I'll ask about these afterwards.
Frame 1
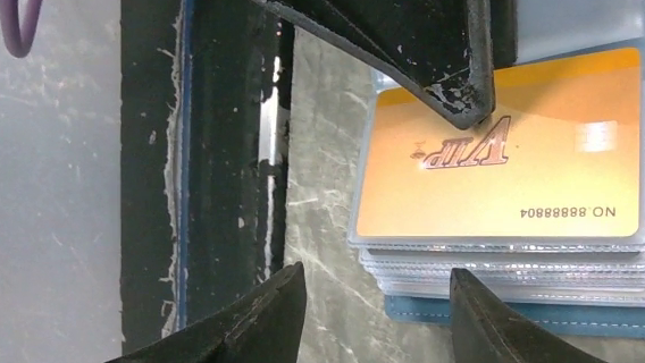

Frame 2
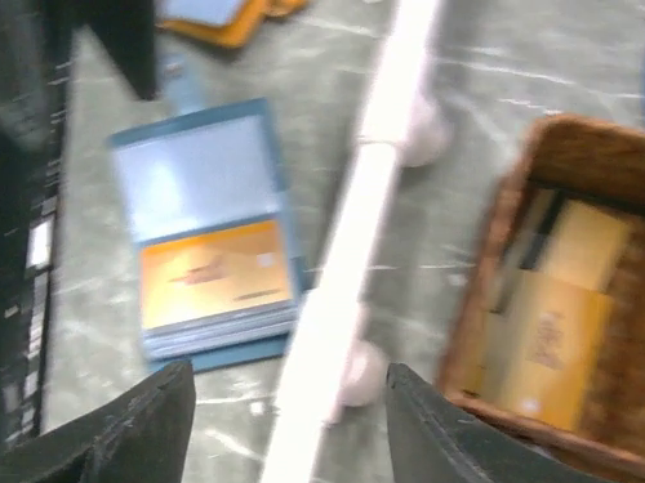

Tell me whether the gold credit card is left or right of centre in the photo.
left
